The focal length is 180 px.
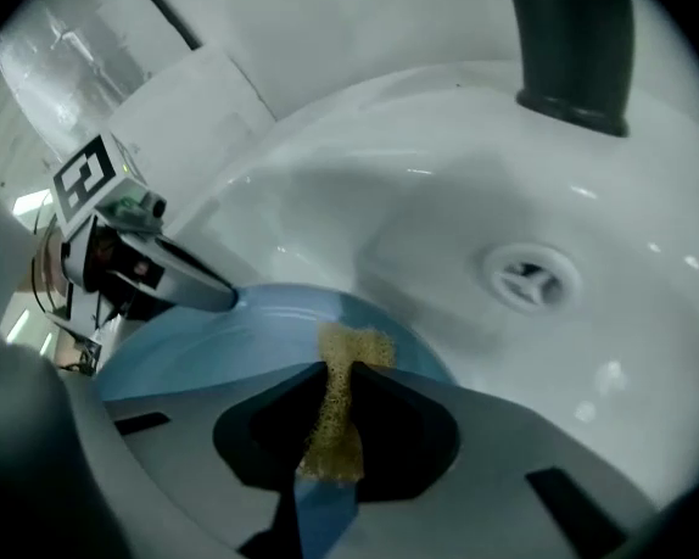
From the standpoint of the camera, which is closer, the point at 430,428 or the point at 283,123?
the point at 430,428

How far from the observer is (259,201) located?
0.609 feet

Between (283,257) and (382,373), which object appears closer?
(382,373)

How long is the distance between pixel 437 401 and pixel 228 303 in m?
0.15

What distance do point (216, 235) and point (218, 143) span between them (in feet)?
0.60

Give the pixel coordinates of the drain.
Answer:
[530,278]

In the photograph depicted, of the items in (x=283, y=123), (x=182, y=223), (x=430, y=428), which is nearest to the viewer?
(x=430, y=428)

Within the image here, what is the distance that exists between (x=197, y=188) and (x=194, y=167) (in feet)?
0.12

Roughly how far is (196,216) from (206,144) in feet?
0.53

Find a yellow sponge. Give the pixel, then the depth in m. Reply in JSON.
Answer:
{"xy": [336, 406], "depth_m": 0.100}

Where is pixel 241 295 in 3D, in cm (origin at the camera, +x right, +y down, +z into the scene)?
(-9.5, 1.4, 14.7)

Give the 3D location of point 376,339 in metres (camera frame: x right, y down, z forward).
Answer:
(0.019, 0.041, 0.122)

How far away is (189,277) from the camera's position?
10.3 centimetres

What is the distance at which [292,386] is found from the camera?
74 millimetres

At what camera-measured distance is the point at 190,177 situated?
22.0 cm

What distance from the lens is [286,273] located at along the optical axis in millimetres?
197

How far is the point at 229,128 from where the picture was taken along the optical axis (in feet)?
0.72

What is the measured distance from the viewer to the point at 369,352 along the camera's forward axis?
11.7 centimetres

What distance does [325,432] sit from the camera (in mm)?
96
